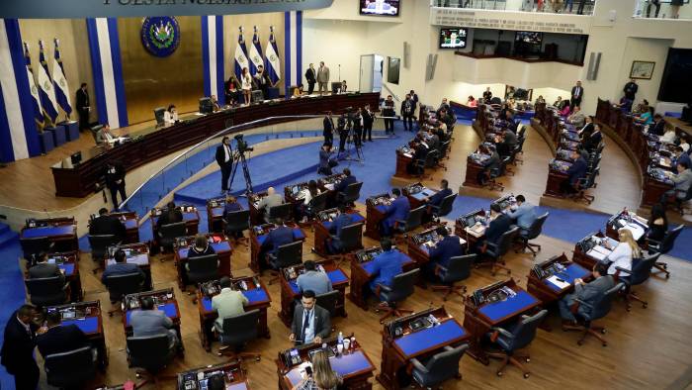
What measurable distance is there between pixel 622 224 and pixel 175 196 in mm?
10381

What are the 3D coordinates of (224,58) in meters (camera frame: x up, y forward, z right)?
(5.28, 20.31, -4.70)

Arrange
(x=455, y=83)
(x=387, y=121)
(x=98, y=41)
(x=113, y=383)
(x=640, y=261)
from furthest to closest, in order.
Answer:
1. (x=455, y=83)
2. (x=387, y=121)
3. (x=98, y=41)
4. (x=640, y=261)
5. (x=113, y=383)

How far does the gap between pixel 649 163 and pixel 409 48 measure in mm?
11770

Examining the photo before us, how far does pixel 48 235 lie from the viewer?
364 inches

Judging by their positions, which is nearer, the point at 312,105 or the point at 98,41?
the point at 98,41

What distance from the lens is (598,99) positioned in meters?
19.8

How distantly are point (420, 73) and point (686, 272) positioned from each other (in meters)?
14.6

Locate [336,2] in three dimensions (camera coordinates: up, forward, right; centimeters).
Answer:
(800, 2177, -39)

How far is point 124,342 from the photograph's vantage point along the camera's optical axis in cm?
745

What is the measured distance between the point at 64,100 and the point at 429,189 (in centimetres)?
1066

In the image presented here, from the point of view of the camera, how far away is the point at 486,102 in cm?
2325

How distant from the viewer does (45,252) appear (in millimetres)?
8945

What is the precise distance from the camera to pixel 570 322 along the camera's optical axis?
7.97m

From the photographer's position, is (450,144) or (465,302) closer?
(465,302)

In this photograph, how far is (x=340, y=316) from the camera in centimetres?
816

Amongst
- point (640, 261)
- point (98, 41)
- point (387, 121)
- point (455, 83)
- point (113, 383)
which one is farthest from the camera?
point (455, 83)

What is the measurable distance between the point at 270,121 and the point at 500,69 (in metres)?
11.0

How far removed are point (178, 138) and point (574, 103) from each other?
14.7m

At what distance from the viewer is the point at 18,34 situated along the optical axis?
12906 millimetres

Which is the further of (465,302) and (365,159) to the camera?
(365,159)

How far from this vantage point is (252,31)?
21.0 metres

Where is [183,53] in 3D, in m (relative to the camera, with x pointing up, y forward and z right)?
(5.06, 18.77, -5.84)
